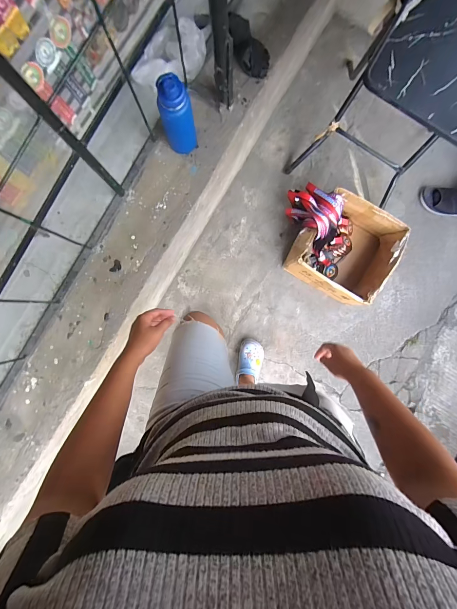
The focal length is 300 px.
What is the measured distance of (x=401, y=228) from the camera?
1.164 metres

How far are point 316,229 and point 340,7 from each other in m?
1.008

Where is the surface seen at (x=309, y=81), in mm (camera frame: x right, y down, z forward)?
(355, -982, 1306)

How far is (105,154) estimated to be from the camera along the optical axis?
95.5 centimetres

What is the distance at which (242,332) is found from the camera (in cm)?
134.9

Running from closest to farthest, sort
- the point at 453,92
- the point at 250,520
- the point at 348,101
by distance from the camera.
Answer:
1. the point at 250,520
2. the point at 453,92
3. the point at 348,101

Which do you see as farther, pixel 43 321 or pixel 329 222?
pixel 329 222

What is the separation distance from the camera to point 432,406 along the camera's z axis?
4.687 ft

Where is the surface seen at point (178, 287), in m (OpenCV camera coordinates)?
(-0.225, -0.078, 1.338)

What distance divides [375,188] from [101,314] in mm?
1332

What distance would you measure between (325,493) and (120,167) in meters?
1.043

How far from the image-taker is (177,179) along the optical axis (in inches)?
38.30

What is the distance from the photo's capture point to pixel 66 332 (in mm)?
969

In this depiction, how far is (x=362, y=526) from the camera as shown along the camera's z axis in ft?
0.563

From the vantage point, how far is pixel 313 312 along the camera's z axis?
1341mm

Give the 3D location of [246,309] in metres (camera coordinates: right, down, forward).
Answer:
(0.083, 0.021, 1.348)

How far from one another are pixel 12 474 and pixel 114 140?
44.13 inches

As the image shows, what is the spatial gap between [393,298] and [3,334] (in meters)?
1.598

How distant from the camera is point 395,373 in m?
1.409

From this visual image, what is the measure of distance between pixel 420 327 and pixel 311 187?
850 mm

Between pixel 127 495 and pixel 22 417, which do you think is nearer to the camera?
pixel 127 495

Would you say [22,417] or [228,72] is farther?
[22,417]

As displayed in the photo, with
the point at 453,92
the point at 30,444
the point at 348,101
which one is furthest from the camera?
the point at 348,101
